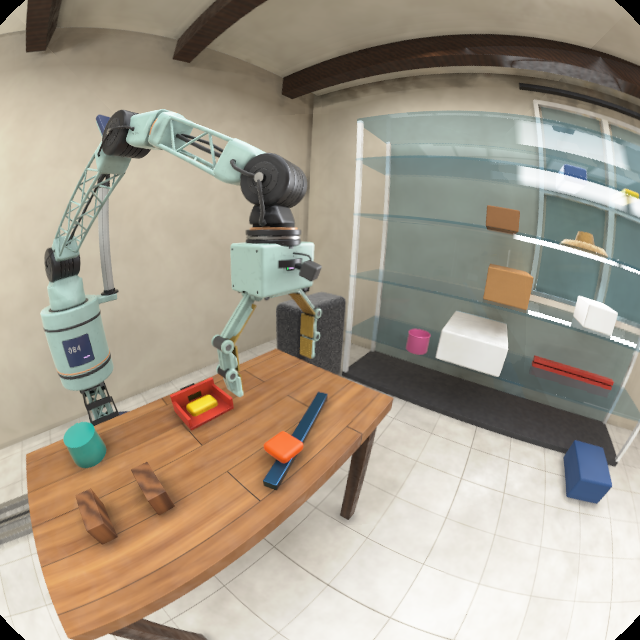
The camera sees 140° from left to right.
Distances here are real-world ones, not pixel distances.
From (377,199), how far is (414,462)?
2.237 metres

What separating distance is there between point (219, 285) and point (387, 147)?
1.981 meters

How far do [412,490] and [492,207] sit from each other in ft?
5.603

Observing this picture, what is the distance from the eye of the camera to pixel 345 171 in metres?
2.422

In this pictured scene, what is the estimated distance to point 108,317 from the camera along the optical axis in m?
1.461

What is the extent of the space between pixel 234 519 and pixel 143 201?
1.978 metres

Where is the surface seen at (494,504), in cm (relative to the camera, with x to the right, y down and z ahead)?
(95.5, 101.0, 95.6)

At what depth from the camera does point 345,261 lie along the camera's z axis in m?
2.722

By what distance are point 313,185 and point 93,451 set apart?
2983 millimetres

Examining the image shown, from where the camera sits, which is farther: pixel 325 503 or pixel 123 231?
pixel 123 231

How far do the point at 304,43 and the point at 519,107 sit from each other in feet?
6.116

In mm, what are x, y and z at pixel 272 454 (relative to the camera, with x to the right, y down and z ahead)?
(-105, 296, 519)

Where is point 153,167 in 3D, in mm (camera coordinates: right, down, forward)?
(-1219, -1116, 1421)

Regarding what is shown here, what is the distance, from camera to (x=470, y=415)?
5.405 ft

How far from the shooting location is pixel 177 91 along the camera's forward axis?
127.8 cm

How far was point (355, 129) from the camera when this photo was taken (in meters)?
2.200

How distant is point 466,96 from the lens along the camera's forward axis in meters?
1.448

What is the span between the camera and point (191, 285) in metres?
1.986

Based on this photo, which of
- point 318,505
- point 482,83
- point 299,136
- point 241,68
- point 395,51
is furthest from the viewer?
point 299,136

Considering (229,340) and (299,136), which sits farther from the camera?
(299,136)

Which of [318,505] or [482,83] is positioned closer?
[318,505]

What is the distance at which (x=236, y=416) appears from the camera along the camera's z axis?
679 millimetres

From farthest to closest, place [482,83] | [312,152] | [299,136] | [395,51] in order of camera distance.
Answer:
1. [312,152]
2. [299,136]
3. [482,83]
4. [395,51]
